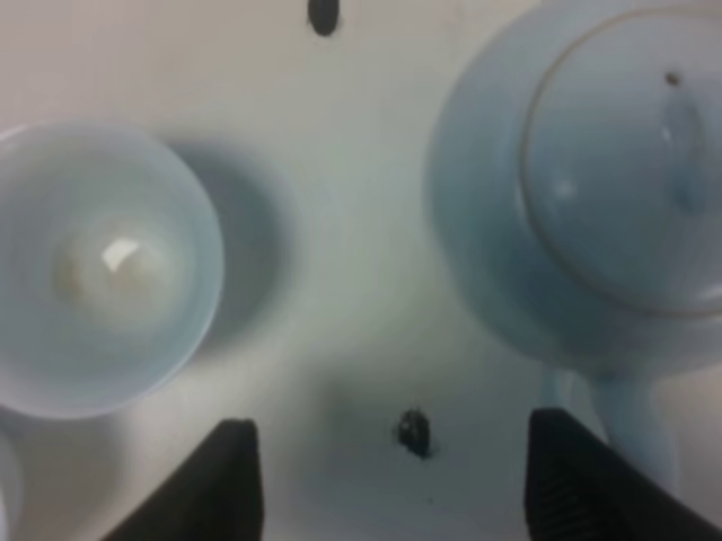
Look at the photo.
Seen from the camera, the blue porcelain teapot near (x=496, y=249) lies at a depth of 17.1 cm.
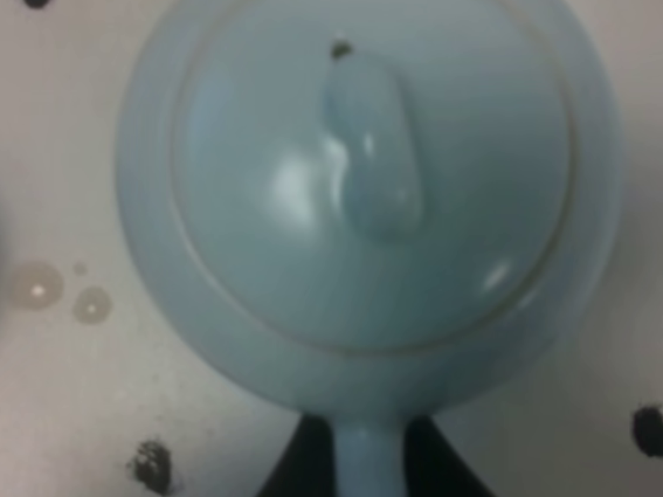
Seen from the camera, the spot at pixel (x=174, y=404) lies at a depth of 15.1 cm.
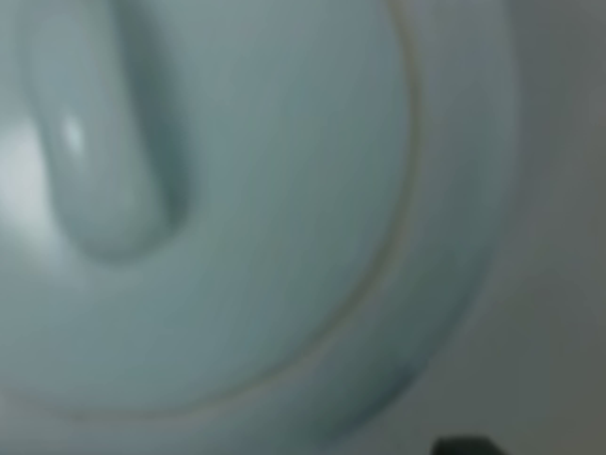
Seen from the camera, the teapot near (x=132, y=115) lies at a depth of 8.2 cm.
